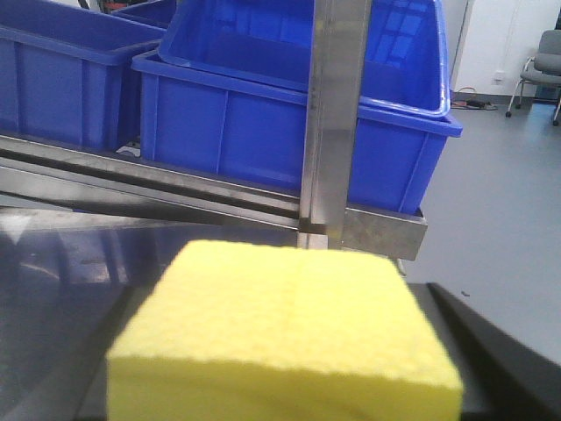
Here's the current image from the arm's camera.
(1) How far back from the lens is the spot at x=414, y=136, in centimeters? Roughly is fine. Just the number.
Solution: 62
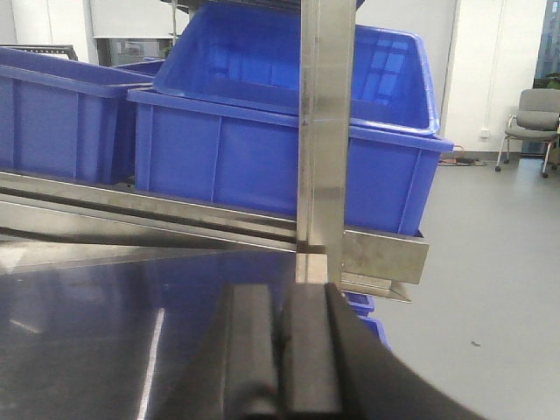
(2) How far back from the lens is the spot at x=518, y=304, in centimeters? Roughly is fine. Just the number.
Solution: 205
